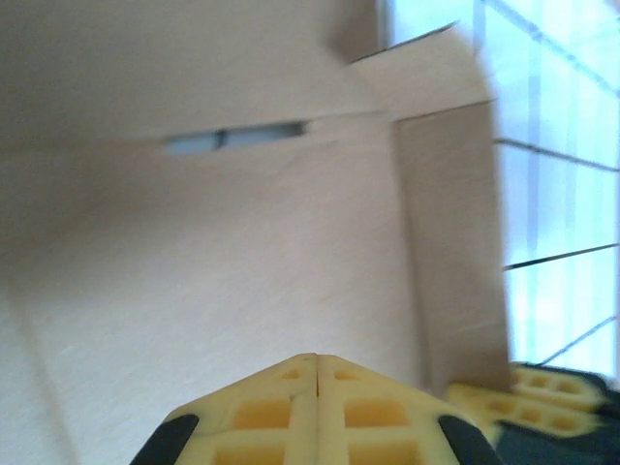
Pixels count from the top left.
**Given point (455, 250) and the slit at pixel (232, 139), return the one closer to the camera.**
The slit at pixel (232, 139)

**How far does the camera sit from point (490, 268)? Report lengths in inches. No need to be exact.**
Roughly 8 in

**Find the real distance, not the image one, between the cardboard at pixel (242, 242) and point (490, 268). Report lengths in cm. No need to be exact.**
Roughly 13 cm

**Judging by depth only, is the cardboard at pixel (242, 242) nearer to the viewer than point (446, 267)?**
Yes

